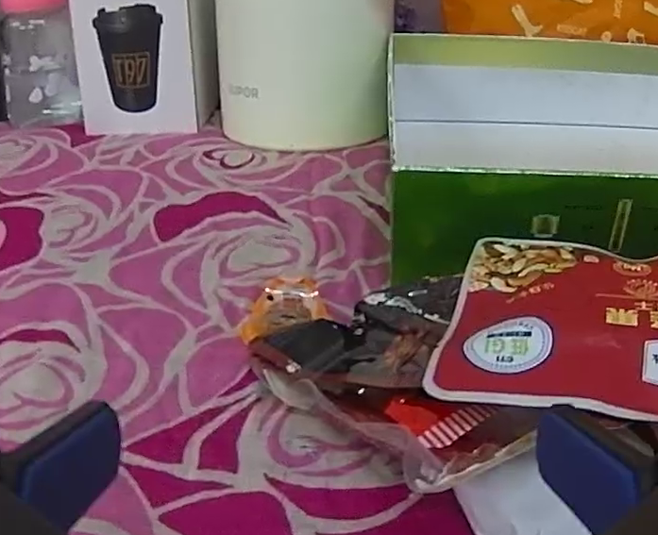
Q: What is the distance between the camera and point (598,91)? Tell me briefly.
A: Roughly 48.3 cm.
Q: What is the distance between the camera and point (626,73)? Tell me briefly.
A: Roughly 47.2 cm.
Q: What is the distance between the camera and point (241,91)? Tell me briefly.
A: Roughly 48.2 cm.
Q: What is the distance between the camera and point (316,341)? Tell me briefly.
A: Roughly 27.5 cm.
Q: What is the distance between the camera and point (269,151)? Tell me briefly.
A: Roughly 48.1 cm.
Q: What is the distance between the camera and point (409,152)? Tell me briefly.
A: Roughly 47.4 cm.
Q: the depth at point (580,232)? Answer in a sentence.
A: The depth is 31.8 cm.
